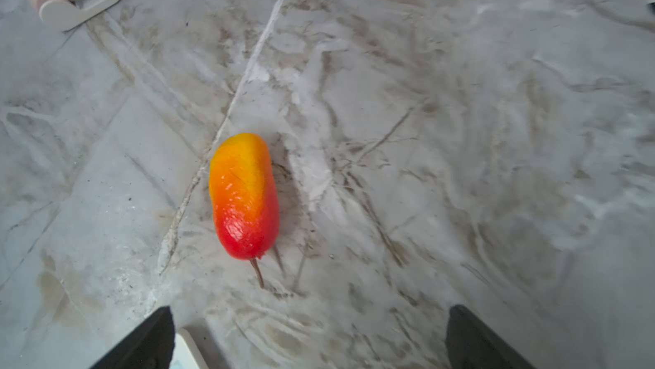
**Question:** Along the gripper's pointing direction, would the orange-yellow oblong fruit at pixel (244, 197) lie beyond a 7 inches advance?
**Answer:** no

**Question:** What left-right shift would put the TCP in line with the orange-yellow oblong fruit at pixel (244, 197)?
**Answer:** About 1.6 inches left, I think.

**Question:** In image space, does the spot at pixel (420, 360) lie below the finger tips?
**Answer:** Yes.

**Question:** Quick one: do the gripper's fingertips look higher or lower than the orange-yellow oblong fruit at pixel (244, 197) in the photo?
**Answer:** The gripper's fingertips are lower in the photo.

